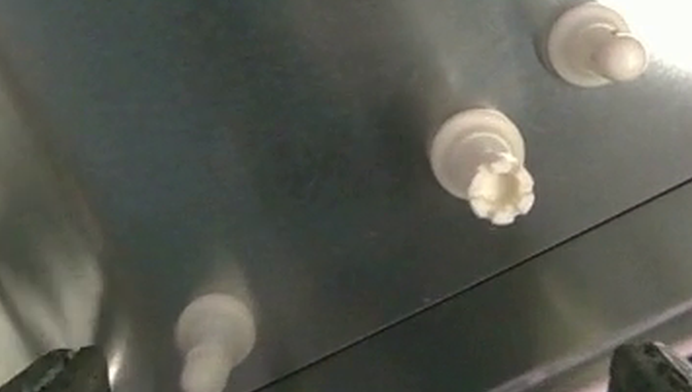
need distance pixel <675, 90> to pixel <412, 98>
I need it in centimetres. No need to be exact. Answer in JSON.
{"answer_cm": 5}

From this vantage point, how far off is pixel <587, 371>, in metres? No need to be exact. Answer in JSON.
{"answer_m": 0.13}

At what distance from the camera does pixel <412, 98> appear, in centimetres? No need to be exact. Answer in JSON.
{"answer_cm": 16}

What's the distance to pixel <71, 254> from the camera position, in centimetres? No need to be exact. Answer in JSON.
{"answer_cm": 17}

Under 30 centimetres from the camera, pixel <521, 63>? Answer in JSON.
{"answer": true}

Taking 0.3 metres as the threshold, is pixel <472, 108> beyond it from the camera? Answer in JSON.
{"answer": false}

